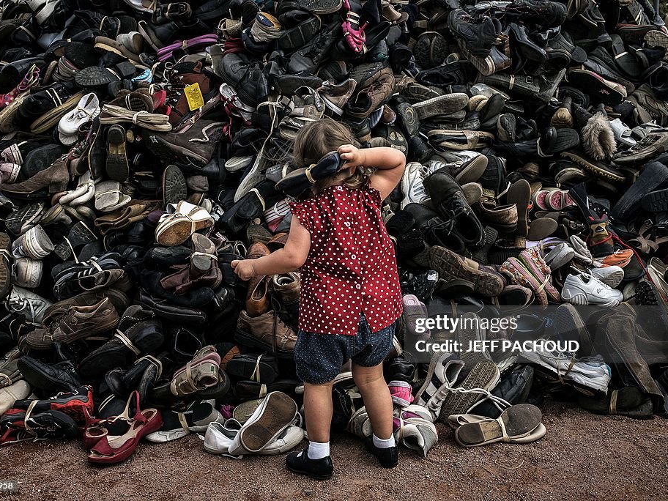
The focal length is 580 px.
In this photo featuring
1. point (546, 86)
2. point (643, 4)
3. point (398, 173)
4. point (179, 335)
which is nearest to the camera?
point (398, 173)

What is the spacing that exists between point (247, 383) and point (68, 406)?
0.82m

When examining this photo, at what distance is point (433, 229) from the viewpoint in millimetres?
3251

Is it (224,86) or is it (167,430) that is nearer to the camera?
(167,430)

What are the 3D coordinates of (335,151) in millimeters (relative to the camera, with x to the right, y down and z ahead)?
(7, -356, 2098)

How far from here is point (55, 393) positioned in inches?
113

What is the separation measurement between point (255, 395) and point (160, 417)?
442 mm

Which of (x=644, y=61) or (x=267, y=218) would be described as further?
(x=644, y=61)

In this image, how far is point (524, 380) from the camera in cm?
284

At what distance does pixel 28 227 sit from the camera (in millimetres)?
3497

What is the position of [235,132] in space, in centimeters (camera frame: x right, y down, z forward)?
(-65, -78, 382)

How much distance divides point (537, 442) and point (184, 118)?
9.41ft

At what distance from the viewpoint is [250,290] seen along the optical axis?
2.95 metres

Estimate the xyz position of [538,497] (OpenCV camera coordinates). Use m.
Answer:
(0.75, 0.91, 2.14)

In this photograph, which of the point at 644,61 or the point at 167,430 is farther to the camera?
the point at 644,61

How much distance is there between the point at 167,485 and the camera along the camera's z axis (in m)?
2.27

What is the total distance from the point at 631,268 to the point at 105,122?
3285 millimetres

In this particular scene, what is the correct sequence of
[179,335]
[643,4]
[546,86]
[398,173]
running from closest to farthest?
[398,173] < [179,335] < [546,86] < [643,4]

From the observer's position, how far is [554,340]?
9.89 feet

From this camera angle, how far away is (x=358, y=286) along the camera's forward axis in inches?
86.4

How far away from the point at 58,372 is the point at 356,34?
273 cm

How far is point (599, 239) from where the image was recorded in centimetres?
348

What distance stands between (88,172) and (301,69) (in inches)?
59.7
